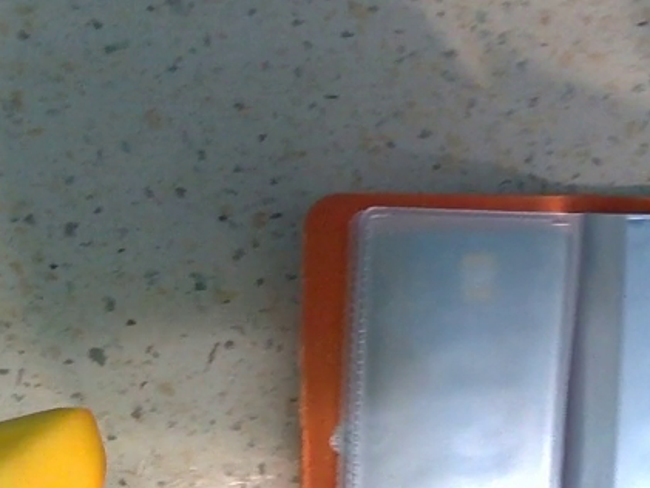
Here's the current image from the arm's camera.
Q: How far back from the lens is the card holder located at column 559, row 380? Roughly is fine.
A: 0.14 meters
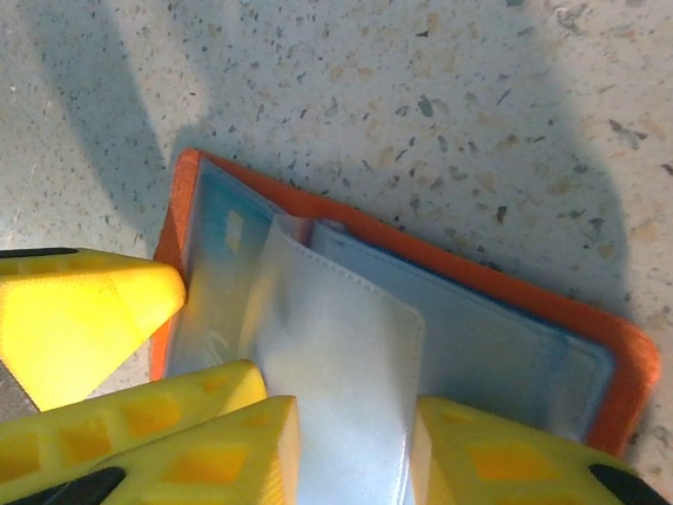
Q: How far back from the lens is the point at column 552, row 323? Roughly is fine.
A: 0.09 meters
